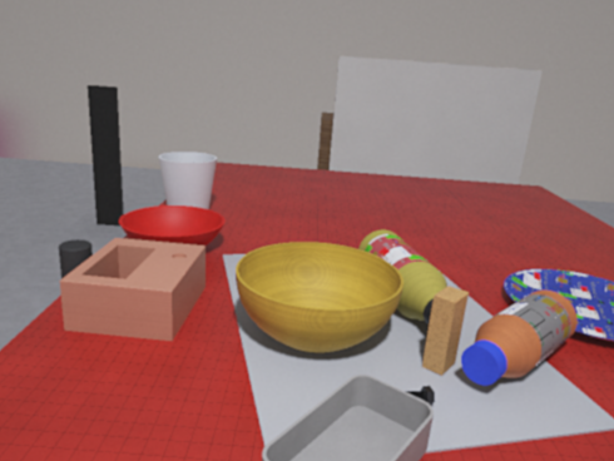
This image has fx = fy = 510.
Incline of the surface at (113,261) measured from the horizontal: 90 deg
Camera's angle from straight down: 71 deg
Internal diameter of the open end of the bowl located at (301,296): 13.8 centimeters
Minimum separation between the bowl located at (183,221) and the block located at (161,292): 4.0 centimeters
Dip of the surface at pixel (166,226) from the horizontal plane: 46 deg
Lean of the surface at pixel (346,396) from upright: 0 deg
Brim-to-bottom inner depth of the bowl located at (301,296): 5.5 centimeters
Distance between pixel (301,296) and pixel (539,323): 21.0 centimeters
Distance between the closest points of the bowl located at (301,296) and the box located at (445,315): 2.8 centimeters
